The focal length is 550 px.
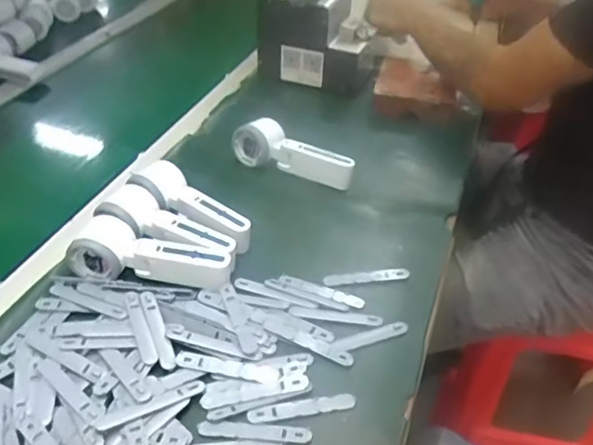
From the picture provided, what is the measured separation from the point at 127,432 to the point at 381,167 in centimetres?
49.2

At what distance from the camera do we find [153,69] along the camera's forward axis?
6.142 ft

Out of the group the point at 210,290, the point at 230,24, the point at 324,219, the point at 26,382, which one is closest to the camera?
the point at 26,382

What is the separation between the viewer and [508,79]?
755mm

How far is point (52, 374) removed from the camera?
1.607ft

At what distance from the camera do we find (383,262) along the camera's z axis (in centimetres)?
65.6

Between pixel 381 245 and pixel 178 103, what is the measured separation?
1479 mm

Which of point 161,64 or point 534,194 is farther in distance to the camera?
point 161,64

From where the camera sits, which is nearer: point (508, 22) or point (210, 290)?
point (210, 290)

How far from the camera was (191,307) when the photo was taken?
0.56 metres

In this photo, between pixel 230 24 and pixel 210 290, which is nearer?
pixel 210 290

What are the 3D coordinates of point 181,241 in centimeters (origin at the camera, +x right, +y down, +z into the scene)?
(-12.4, 2.1, 59.6)

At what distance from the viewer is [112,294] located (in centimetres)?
56.0

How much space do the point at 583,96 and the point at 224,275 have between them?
1.745 feet

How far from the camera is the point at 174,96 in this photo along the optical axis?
1.95 metres

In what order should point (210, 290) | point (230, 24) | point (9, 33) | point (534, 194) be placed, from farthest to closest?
1. point (230, 24)
2. point (9, 33)
3. point (534, 194)
4. point (210, 290)

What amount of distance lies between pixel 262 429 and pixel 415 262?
263 millimetres

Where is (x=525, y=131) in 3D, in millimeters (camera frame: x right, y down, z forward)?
(437, -174, 1052)

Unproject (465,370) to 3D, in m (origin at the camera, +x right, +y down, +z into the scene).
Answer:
(0.363, 0.318, 1.184)

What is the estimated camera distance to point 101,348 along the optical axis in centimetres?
51.2

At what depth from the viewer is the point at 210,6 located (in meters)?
1.65

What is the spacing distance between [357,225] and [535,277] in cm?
34.1

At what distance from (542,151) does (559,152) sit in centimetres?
3.0
